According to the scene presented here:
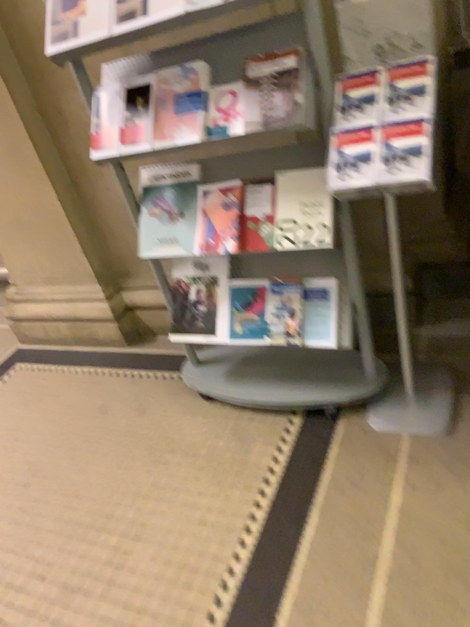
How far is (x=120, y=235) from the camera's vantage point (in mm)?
2268

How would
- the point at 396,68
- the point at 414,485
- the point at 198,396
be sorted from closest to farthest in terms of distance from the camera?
1. the point at 396,68
2. the point at 414,485
3. the point at 198,396

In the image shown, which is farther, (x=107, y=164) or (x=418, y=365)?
(x=107, y=164)

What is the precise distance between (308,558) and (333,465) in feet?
0.98

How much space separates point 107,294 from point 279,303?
103 centimetres

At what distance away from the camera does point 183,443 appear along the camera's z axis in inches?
70.2

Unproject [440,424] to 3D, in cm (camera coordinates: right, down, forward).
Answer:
(61, 34, 152)

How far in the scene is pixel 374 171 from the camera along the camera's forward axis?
1.14 meters

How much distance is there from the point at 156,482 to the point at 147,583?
0.34 m

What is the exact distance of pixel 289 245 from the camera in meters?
1.38

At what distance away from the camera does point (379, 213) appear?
1395 mm

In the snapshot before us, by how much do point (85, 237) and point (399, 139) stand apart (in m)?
1.52

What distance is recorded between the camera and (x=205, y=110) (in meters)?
1.32

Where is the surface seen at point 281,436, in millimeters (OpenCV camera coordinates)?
(156, 421, 1688)

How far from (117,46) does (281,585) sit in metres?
1.36

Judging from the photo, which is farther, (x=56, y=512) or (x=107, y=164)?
(x=107, y=164)

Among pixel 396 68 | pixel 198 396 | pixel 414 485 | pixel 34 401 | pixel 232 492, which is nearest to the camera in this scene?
pixel 396 68

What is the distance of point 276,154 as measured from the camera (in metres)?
1.54

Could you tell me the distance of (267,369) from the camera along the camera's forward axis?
74.7 inches

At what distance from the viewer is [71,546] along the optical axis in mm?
1545

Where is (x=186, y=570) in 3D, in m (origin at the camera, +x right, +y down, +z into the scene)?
(-0.13, 0.69, 1.36)

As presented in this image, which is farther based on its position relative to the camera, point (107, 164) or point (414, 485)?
point (107, 164)

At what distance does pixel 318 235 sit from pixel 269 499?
2.50 feet
